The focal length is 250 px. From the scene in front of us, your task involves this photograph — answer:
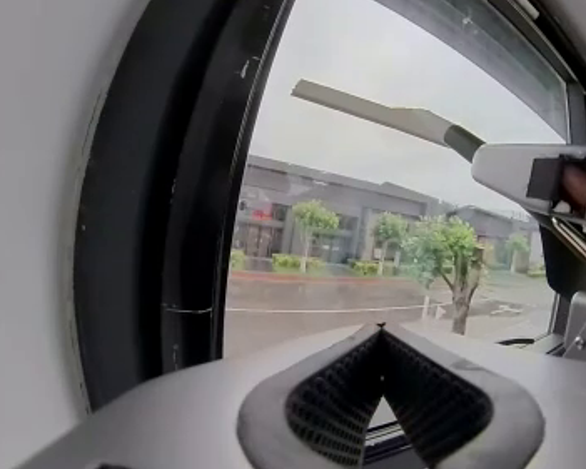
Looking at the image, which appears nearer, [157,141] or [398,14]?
[157,141]

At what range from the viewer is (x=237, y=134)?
0.160 m

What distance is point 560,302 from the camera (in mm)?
411

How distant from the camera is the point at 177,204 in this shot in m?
0.156

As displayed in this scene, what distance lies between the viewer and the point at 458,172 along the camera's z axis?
34.8 cm

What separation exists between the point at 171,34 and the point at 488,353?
0.720 ft

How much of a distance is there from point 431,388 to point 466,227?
0.390 meters

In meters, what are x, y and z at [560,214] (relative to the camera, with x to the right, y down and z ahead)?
(0.107, -0.005, 0.065)

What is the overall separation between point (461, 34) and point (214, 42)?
0.454 m

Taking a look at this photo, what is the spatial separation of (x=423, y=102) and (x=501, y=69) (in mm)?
253

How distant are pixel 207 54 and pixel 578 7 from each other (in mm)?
808

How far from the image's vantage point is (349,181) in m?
0.318

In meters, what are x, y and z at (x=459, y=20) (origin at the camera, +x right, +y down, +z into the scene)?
(0.280, -0.402, 0.296)

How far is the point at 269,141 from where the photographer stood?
11.37 inches

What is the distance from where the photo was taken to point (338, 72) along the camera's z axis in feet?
0.954

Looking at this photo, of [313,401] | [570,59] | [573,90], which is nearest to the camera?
[313,401]

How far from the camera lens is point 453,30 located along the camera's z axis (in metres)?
0.299

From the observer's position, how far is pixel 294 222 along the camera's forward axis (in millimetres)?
313

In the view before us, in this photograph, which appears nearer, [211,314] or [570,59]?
[211,314]

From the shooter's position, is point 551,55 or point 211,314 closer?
point 211,314

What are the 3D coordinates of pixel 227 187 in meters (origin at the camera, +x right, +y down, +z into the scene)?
(-0.041, -0.028, 0.162)

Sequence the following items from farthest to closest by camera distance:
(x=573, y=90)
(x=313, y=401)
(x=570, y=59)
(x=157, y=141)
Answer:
(x=573, y=90), (x=570, y=59), (x=157, y=141), (x=313, y=401)

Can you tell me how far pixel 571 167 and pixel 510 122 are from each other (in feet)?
1.573
